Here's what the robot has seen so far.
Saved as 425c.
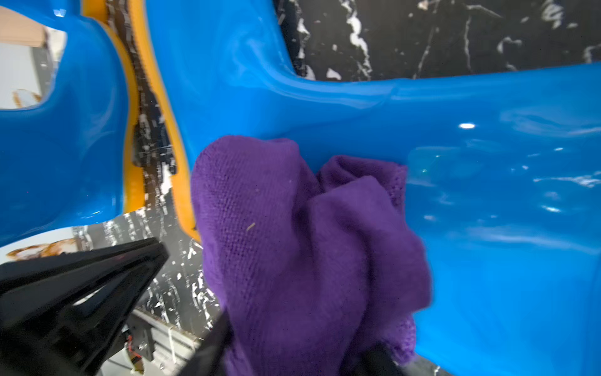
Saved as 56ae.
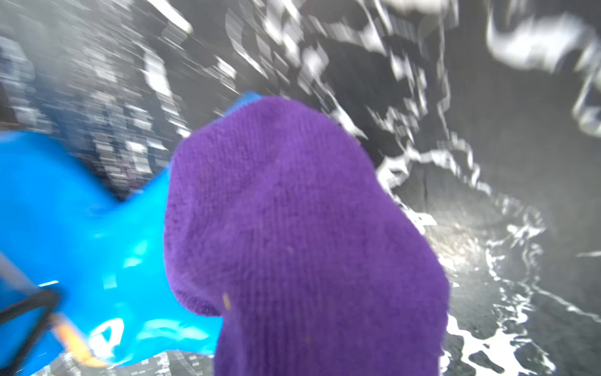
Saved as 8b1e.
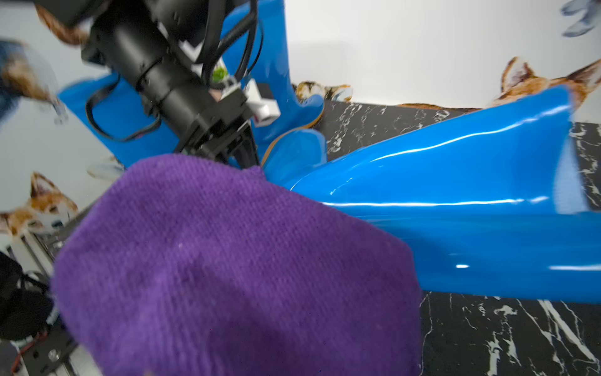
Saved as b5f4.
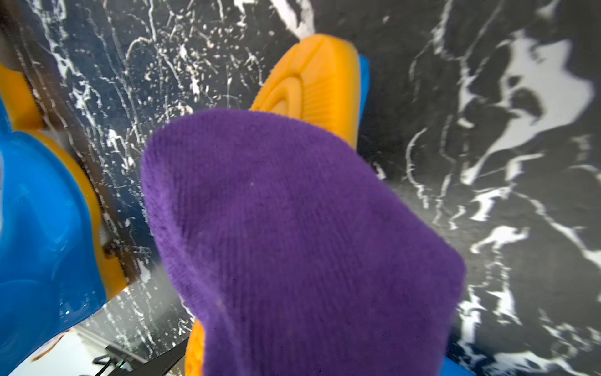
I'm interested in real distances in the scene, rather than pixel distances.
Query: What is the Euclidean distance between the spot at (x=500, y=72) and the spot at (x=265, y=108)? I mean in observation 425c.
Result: 13.8 centimetres.
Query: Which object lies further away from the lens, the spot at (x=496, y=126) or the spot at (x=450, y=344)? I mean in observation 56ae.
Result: The spot at (x=450, y=344).
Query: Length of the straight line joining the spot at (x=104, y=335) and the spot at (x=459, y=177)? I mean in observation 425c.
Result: 23.2 centimetres.
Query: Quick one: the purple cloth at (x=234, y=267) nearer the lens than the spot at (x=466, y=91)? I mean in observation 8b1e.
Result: Yes.
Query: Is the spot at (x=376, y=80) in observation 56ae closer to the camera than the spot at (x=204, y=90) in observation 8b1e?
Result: Yes.
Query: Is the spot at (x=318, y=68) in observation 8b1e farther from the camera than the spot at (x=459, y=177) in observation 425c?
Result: Yes.
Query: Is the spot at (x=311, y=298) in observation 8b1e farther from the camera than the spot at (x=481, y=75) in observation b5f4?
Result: No.
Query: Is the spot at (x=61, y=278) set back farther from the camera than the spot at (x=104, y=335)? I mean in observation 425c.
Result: No.
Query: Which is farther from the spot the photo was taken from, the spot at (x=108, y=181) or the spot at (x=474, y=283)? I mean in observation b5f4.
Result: The spot at (x=108, y=181).
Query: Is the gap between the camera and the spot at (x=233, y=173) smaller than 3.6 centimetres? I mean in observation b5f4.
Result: No.
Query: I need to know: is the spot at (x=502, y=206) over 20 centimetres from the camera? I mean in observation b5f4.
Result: No.
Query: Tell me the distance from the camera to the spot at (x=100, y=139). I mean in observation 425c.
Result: 26.5 centimetres.
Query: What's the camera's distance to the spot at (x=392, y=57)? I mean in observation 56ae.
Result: 11.7 centimetres.
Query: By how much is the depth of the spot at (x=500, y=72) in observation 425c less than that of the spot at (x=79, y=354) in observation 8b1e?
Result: 20.6 centimetres.
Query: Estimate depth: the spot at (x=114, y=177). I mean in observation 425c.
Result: 28.0 centimetres.
